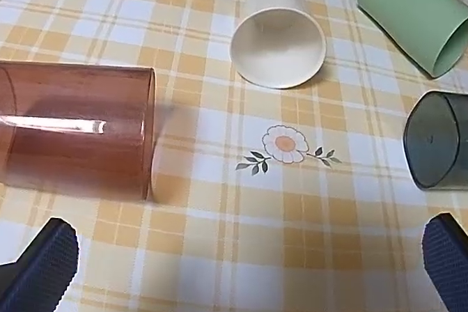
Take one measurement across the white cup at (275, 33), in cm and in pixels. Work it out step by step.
Physical size ~ 6.3 cm
Edges: (240, 21), (326, 52)
Size in pixels = sqrt((326 - 240)**2 + (52 - 21)**2) = 91 px
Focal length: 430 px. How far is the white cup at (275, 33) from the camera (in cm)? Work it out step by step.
Distance from the camera = focal length * physical size / size in pixels = 430 * 6.3 / 91 = 29.8 cm
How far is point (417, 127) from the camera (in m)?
0.285
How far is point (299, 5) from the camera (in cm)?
28.7
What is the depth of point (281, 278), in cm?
21.8
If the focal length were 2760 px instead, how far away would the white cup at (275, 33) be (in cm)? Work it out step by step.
Distance from the camera = focal length * physical size / size in pixels = 2760 * 6.3 / 91 = 191.1 cm
